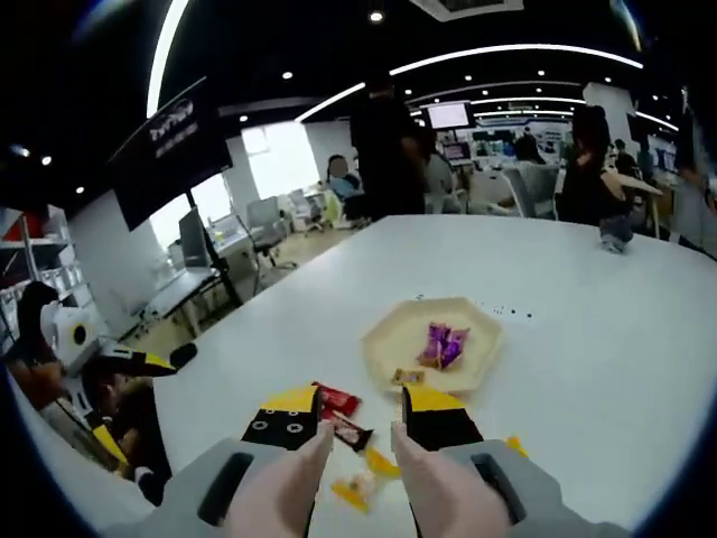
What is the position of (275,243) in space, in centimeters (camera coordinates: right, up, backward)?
(-101.0, 39.3, -259.7)

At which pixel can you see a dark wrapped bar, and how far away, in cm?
[351,432], 24.8 cm

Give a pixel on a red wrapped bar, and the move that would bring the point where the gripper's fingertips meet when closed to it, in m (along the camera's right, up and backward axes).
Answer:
[336, 399], offset (-0.047, -0.114, -0.170)

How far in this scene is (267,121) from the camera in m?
4.247

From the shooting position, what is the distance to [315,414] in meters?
0.074

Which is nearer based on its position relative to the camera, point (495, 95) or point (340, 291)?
point (340, 291)

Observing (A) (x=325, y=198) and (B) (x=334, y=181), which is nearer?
(B) (x=334, y=181)

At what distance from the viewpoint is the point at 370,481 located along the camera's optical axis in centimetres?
18.1

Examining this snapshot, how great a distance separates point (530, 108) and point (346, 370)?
6900mm

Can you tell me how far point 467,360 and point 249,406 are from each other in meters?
0.357

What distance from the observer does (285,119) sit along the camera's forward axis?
4.536 metres

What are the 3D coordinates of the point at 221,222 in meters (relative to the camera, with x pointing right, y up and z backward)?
(-2.810, 1.101, -4.040)

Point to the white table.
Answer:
(583, 336)

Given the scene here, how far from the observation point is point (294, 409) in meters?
0.075

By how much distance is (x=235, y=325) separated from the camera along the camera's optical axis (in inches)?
22.70

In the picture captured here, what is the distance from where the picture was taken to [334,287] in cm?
63.0

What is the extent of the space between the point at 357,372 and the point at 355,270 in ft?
1.226

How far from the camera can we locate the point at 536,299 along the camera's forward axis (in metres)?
0.369

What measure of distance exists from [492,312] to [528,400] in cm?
19.3

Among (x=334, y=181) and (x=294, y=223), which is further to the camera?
(x=294, y=223)

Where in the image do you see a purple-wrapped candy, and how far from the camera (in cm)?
(438, 343), 33.5 cm
